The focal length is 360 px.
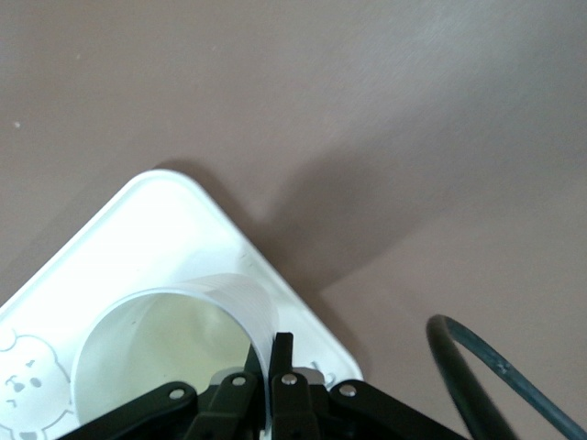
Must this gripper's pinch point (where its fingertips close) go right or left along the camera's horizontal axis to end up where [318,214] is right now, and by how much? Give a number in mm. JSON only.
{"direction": "right", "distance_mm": 26}

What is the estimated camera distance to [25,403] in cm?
29.6

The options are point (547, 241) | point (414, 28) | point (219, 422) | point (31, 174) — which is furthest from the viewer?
point (31, 174)

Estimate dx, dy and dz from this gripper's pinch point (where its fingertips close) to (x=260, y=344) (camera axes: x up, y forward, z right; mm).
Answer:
(13, -30, -3)

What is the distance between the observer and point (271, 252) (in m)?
0.245

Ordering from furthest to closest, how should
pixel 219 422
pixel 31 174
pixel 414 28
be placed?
pixel 31 174 → pixel 414 28 → pixel 219 422

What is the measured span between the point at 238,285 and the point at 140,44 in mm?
161

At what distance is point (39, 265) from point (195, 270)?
0.122 meters

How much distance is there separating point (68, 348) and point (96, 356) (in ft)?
0.610

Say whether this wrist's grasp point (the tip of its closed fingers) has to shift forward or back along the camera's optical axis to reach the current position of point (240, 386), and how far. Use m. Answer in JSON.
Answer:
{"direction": "back", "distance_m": 0.050}

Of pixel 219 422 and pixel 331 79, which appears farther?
pixel 331 79

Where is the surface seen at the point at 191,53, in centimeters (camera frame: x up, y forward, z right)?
(10.4, 21.8, -6.5)

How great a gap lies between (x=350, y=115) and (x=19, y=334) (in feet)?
0.995

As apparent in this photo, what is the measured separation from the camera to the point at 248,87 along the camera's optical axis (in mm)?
220

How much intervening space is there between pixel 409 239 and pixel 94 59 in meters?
0.234

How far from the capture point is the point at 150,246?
24.9cm

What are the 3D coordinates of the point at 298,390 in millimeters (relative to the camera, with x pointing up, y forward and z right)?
(-53, 111, 1)

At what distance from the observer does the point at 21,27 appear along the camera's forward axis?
0.734ft

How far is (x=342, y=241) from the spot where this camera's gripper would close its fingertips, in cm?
9.7

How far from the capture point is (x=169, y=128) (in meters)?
0.230

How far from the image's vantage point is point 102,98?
23.0cm

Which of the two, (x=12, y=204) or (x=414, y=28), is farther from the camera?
(x=12, y=204)

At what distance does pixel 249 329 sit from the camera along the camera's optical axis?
0.426 feet

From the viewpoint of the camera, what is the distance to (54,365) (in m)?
0.284

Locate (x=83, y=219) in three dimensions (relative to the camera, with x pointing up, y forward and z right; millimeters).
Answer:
(1, 252, -152)

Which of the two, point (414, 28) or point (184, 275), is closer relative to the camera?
point (414, 28)

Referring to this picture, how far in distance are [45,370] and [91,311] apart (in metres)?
0.074
